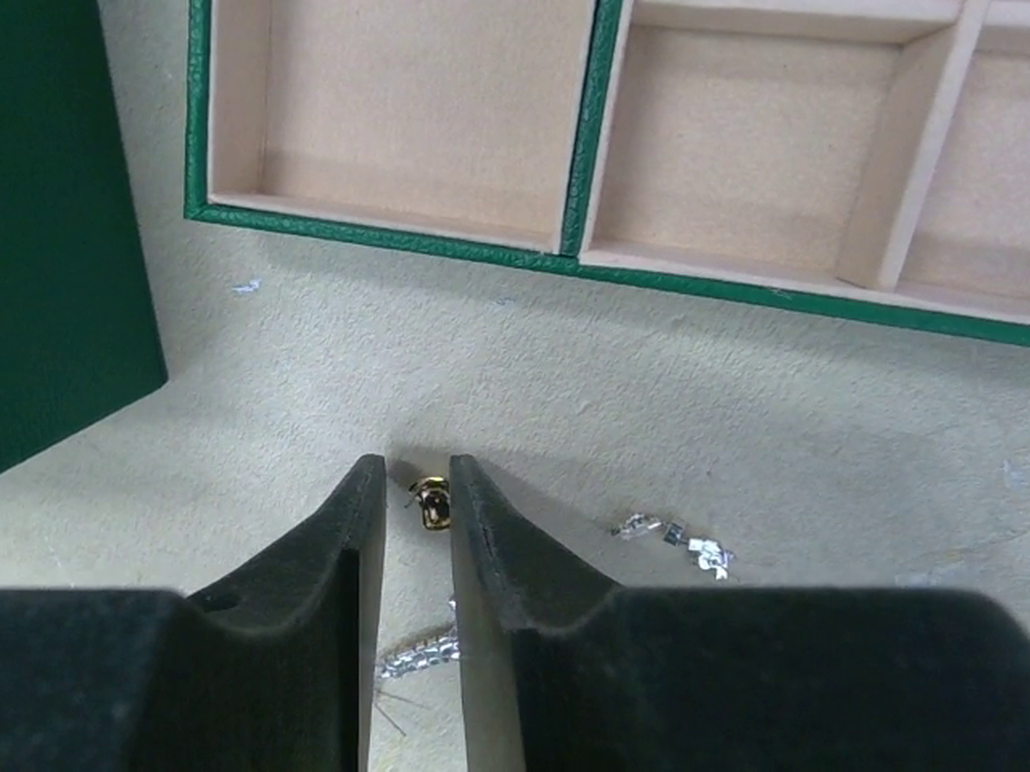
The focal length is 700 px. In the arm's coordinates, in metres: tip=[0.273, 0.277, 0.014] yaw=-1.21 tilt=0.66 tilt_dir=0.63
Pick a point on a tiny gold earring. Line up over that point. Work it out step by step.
Tiny gold earring: at (432, 504)
Spot straight below the gripper: (421, 460)
Offset right in the picture ≈ 0.003 m
Offset up in the picture ≈ -0.010 m
Picture right, in the arm's axes = (cos(yaw), sin(yaw)) = (cos(-1.21), sin(-1.21)) = (0.353, -0.936)
Picture up, in the arm's axes = (-sin(yaw), cos(yaw)) = (0.936, 0.353)
Move = offset right × picture right + offset up × picture up = 0.003 × (0.353, -0.936) + (-0.010) × (0.936, 0.353) = (-0.008, -0.006) m
New position = tip + move = (0.273, 0.277) + (-0.008, -0.006) = (0.265, 0.271) m
Distance to move = √((-0.008)² + (-0.006)²) = 0.010 m
Lined up to begin with (within 0.02 m)? 0.010 < 0.02, so yes
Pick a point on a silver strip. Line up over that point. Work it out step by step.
Silver strip: at (420, 652)
Spot straight below the gripper: (421, 460)
Offset right in the picture ≈ 0.000 m
Offset up in the picture ≈ -0.049 m
Picture right, in the arm's axes = (cos(yaw), sin(yaw)) = (cos(-1.21), sin(-1.21)) = (0.353, -0.936)
Picture up, in the arm's axes = (-sin(yaw), cos(yaw)) = (0.936, 0.353)
Move = offset right × picture right + offset up × picture up = 0.000 × (0.353, -0.936) + (-0.049) × (0.936, 0.353) = (-0.046, -0.017) m
New position = tip + move = (0.273, 0.277) + (-0.046, -0.017) = (0.227, 0.260) m
Distance to move = √((-0.046)² + (-0.017)²) = 0.049 m
Lined up to begin with (within 0.02 m)? 0.049 ≥ 0.02, so no
